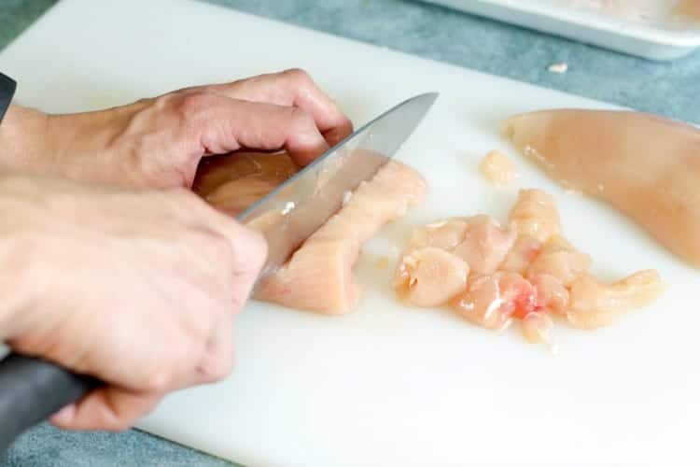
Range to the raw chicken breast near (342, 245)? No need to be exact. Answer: 65 centimeters.
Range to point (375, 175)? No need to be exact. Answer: 70 centimeters.
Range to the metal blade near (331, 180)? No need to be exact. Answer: 67 centimeters.
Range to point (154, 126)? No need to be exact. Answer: 66 centimeters.
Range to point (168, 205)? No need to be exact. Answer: 53 centimeters.
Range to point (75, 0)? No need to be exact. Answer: 82 centimeters.
